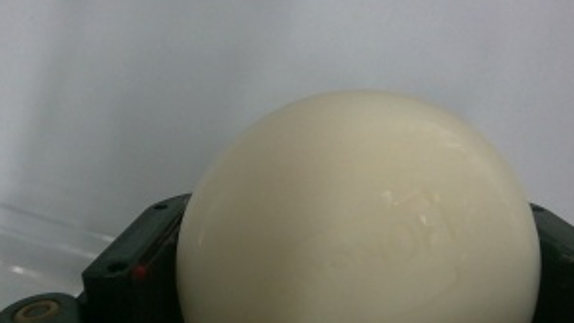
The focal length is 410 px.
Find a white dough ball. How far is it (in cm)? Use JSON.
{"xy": [358, 246], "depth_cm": 6.6}
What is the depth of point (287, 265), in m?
0.07
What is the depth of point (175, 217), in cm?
8.7
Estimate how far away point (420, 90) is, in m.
0.13
